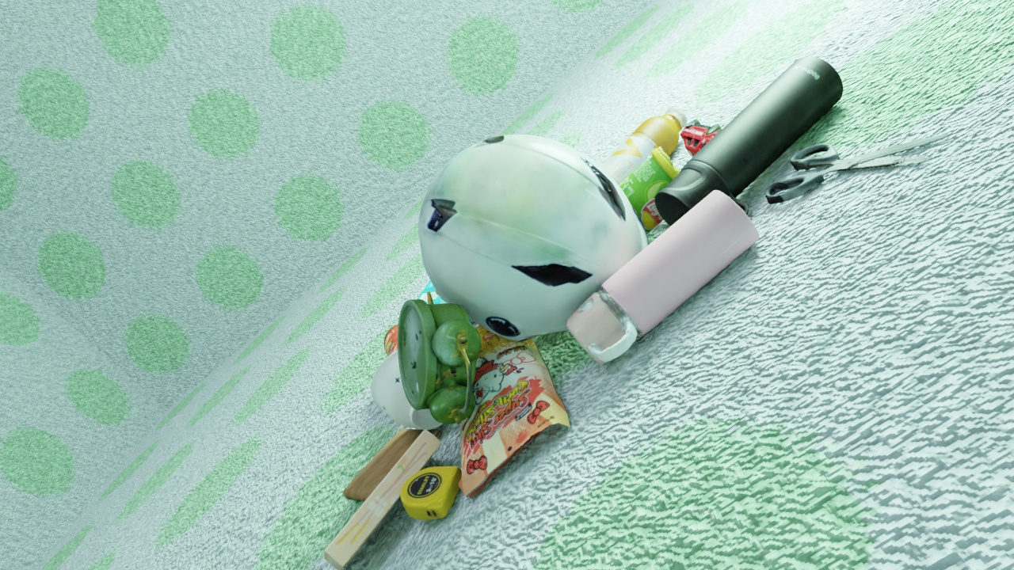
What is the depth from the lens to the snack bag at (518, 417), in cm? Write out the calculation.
Edge pixels: (497, 334), (470, 496)
Actual size parallel to the image plane ≈ 17.4 cm
Size in the image = √((497 - 470)² + (496 - 334)²) = 164 px
Focal length ≈ 730 px
Distance = focal length · actual size / size in the image = 730 · 17.4 / 164 = 77.5 cm
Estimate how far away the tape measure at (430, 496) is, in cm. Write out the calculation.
Edge pixels: (400, 491), (458, 491)
Actual size parallel to the image plane ≈ 5.8 cm
Size in the image = 458 - 400 = 58 px
Distance = focal length · actual size / size in the image = 730 · 5.8 / 58 = 73.0 cm
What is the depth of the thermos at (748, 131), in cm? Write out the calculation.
Edge pixels: (664, 222), (831, 67)
Actual size parallel to the image plane ≈ 25.0 cm
Size in the image = √((831 - 664)² + (222 - 67)²) = 228 px
Distance = focal length · actual size / size in the image = 730 · 25.0 / 228 = 80.0 cm
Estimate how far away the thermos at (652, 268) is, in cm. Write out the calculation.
Edge pixels: (581, 345), (742, 209)
Actual size parallel to the image plane ≈ 20.4 cm
Size in the image = √((742 - 581)² + (345 - 209)²) = 211 px
Distance = focal length · actual size / size in the image = 730 · 20.4 / 211 = 70.6 cm
